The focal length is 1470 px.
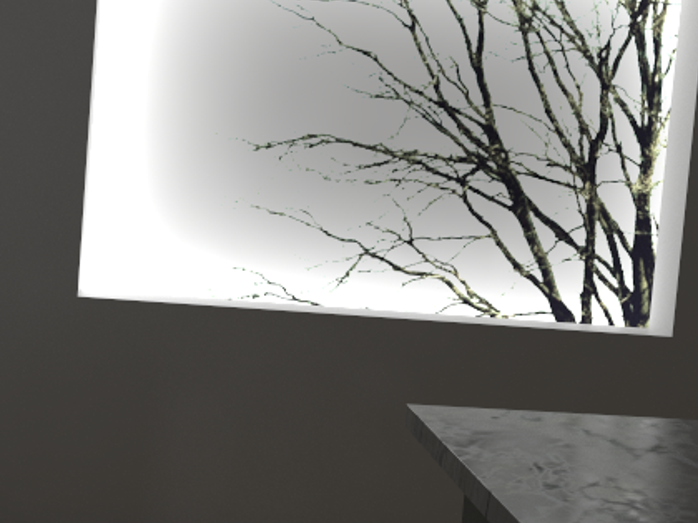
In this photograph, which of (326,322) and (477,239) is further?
(477,239)

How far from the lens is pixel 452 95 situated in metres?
4.66

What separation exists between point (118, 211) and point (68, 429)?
729mm

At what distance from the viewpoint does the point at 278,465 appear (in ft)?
14.0

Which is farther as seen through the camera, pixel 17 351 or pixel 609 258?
pixel 609 258

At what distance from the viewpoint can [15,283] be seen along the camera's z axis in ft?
13.6

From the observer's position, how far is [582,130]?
4.72m

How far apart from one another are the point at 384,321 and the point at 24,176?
1071 millimetres

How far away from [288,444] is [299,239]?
2.30 ft

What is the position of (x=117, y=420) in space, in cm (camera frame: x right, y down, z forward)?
(-65, 45, 420)

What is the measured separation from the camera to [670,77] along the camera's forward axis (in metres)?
4.74

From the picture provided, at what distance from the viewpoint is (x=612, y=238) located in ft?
15.6

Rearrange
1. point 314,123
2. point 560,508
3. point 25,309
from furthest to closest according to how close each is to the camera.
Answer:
point 314,123 > point 25,309 > point 560,508

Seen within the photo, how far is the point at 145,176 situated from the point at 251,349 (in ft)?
2.28

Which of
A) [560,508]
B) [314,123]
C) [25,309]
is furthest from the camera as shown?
[314,123]

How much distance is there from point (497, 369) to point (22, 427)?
1353mm

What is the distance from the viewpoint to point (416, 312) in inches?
177

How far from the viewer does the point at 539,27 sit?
15.3 ft

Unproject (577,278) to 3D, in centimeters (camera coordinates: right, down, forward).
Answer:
(74, 5, 475)

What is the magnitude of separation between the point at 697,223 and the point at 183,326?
154cm

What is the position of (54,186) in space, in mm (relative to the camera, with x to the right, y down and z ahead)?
(-800, -203, 4133)

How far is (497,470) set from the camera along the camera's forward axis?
76.4 inches
